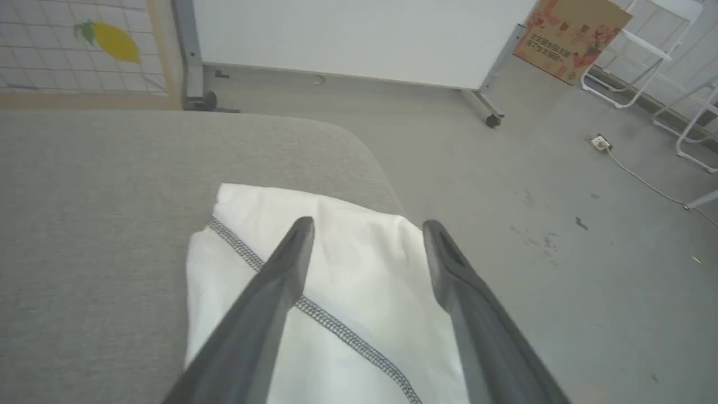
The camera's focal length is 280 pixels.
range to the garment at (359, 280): 0.180 metres.
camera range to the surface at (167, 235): 0.210 metres.
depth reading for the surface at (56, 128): 0.249 metres.
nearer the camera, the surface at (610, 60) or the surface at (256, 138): The surface at (256, 138).
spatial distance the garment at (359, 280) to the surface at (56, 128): 0.322 metres.
